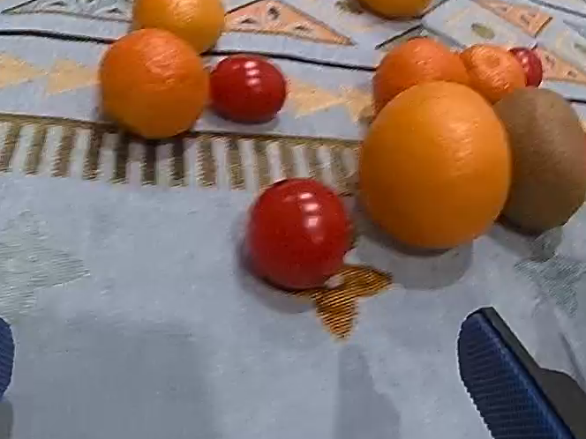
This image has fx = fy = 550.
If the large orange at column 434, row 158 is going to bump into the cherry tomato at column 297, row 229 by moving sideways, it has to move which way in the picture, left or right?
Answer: left
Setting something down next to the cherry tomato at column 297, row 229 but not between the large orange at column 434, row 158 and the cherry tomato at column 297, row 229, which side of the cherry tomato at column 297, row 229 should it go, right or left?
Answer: left
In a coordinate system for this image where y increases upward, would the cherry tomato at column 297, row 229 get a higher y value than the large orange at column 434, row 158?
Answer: no
